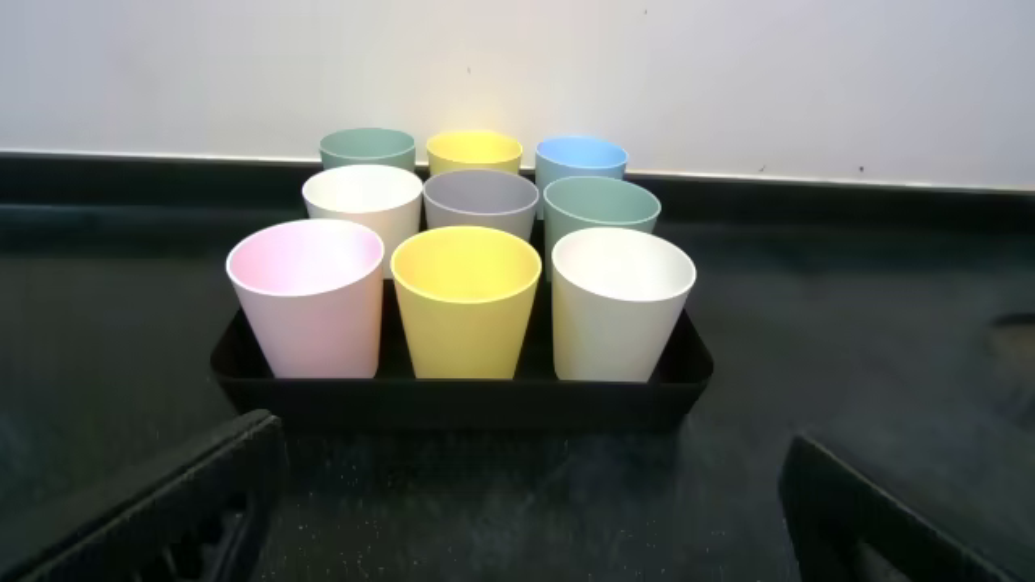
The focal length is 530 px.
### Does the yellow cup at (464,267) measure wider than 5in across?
nope

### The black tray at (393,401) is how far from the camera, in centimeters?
27cm

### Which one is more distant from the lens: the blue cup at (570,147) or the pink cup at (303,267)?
the blue cup

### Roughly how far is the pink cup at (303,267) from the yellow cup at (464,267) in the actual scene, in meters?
0.09m

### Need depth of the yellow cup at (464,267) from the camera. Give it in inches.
12in

